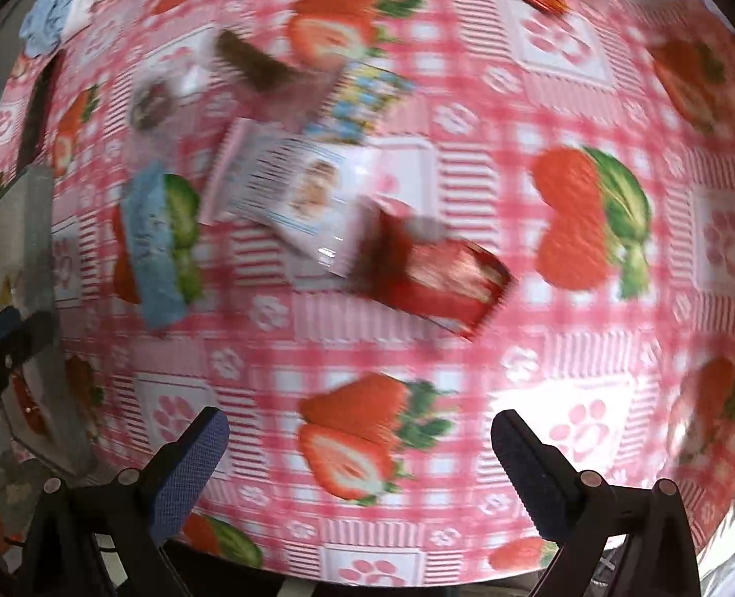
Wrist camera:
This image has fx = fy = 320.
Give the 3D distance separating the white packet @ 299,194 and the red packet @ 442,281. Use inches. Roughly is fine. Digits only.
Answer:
3
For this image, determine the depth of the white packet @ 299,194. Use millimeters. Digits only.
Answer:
136
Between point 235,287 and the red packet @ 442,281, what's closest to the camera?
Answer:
red packet @ 442,281
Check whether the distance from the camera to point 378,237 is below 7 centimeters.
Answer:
no
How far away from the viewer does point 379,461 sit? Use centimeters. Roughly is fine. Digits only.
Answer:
17
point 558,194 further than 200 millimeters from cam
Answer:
no
